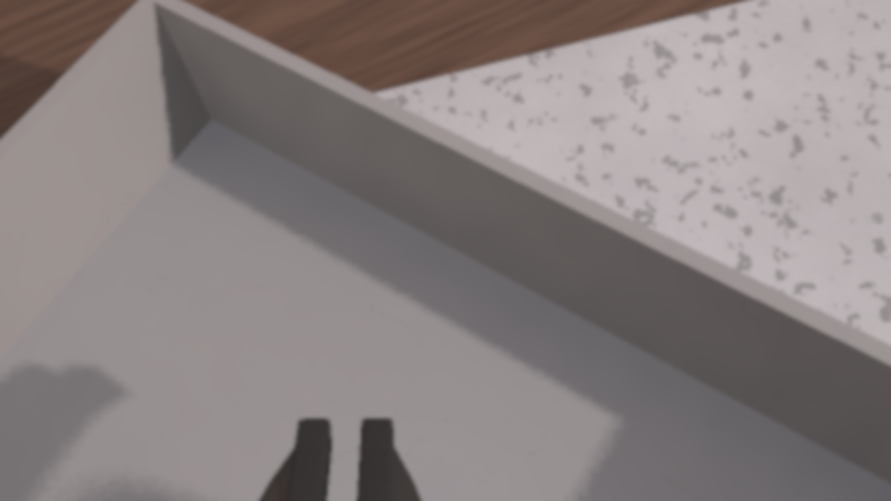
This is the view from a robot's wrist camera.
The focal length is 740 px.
Along the approach direction, how far is point column 227, row 150 past the fingertips? -> about 10.3 centimetres
Point column 887, row 71: nearer than 30 centimetres to the end effector's fingertips? (yes/no) -> yes
With a tolerance of 2 centimetres, is the gripper pointed at point column 227, row 150? (yes/no) -> no
